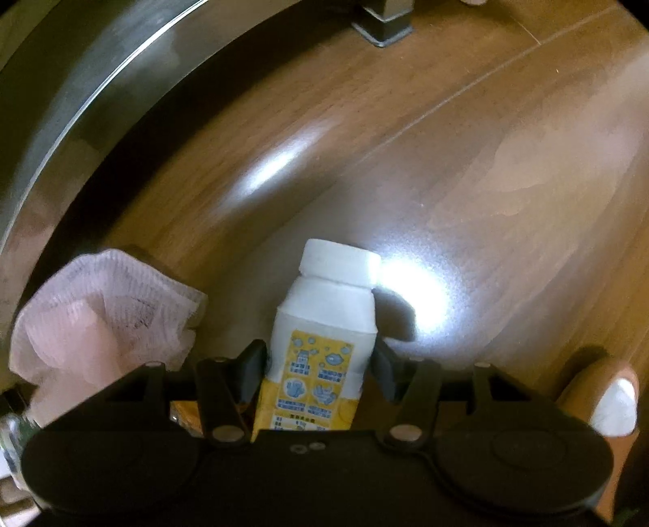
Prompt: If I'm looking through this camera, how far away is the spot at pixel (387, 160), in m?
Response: The depth is 0.177 metres.

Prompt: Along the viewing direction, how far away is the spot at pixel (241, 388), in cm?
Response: Looks like 9.8 centimetres.

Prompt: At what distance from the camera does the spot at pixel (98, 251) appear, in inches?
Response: It's 7.6 inches away.

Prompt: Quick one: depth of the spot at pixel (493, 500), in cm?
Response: Around 3.4 centimetres.

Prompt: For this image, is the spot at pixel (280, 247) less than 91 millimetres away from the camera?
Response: no

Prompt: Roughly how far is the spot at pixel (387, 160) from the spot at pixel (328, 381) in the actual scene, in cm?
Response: Looks like 13.5 centimetres.

